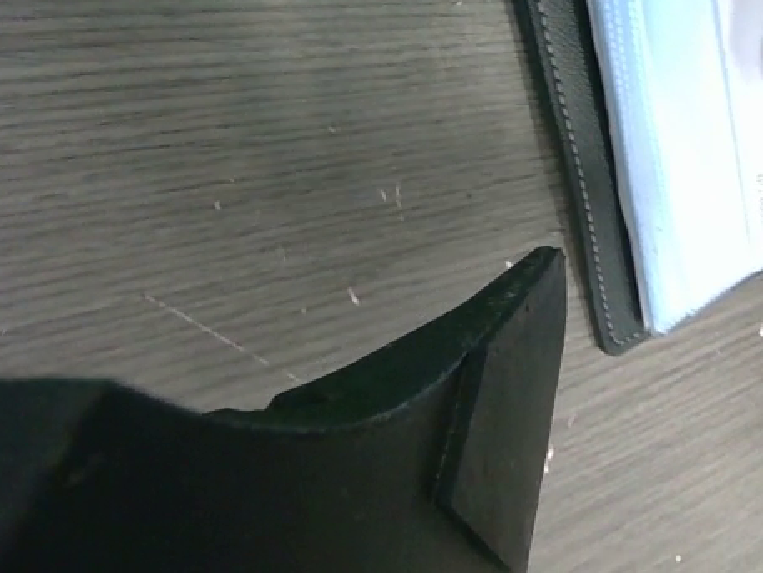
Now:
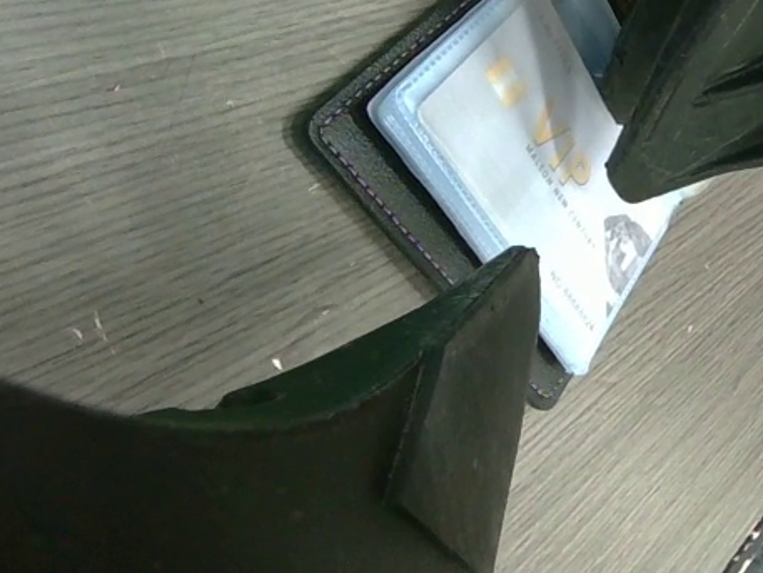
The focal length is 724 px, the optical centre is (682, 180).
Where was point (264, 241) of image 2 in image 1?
[528, 159]
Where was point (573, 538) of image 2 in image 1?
[695, 506]
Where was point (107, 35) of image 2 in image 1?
out of view
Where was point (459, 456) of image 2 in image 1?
on the gripper
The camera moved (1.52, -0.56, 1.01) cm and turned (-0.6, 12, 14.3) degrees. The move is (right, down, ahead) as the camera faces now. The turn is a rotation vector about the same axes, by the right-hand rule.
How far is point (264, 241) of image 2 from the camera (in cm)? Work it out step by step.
Same point in image 1: (528, 159)
Lens distortion: small
With the camera's turn undone = (528, 159) rotated by (0.6, -12, -14.3) degrees = (360, 211)
Shift in x = 360 - 264 = 96 px
Pixels from centre = 360 - 682 = -322 px
Depth = (focal length * move right - pixels from centre * move ahead) / shift = (724 * 1.52 - (-322) * 1.01) / 96 = (1100.48 - (-325.22)) / 96 = 1425.7 / 96 = 14.9 cm
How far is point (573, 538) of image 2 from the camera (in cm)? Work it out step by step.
Same point in image 1: (695, 506)
Lens distortion: small
With the camera's turn undone = (695, 506) rotated by (0.6, -12, -14.3) degrees = (624, 505)
Shift in x = 624 - 573 = 51 px
Pixels from centre = 624 - 682 = -58 px
Depth = (focal length * move right - pixels from centre * move ahead) / shift = (724 * 1.52 - (-58) * 1.01) / 51 = (1100.48 - (-58.58)) / 51 = 1159.06 / 51 = 22.7 cm
